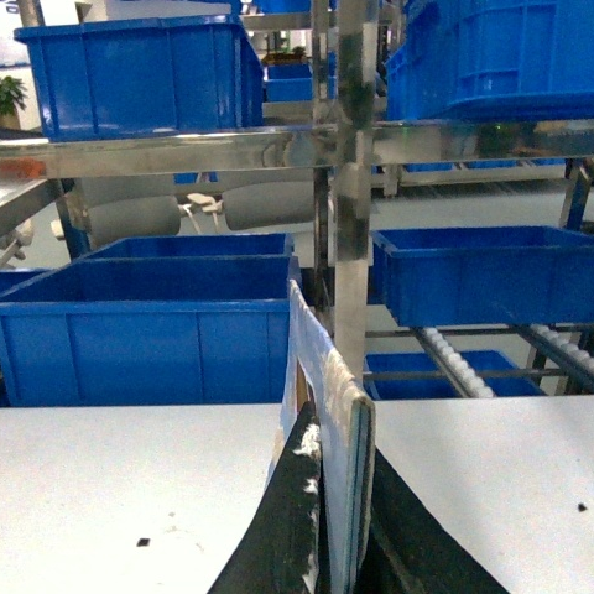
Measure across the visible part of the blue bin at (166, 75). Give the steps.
Real span: about 35.2 cm
Edges: (36, 85), (262, 68)
Span in pixels = sqrt((262 - 36)^2 + (85 - 68)^2) = 227 px
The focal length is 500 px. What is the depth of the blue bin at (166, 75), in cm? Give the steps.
Distance = focal length * real span / span in pixels = 500 * 35.2 / 227 = 77.5 cm
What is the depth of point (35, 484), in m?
0.565
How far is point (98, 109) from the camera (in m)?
0.772
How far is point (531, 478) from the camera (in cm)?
53.9
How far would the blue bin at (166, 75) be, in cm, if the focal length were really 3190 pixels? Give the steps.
Distance = focal length * real span / span in pixels = 3190 * 35.2 / 227 = 494.7 cm
